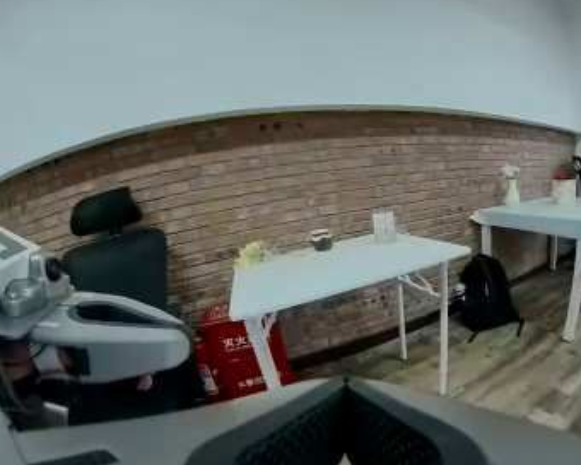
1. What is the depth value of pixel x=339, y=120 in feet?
4.4
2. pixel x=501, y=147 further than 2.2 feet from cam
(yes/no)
yes
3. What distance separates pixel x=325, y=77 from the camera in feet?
3.9
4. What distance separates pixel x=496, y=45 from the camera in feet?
4.3
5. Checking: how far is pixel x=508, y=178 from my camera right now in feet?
4.7
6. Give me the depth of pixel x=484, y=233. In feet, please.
5.0
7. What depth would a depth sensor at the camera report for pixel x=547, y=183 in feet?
5.5
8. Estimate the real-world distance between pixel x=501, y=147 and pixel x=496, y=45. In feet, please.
2.6
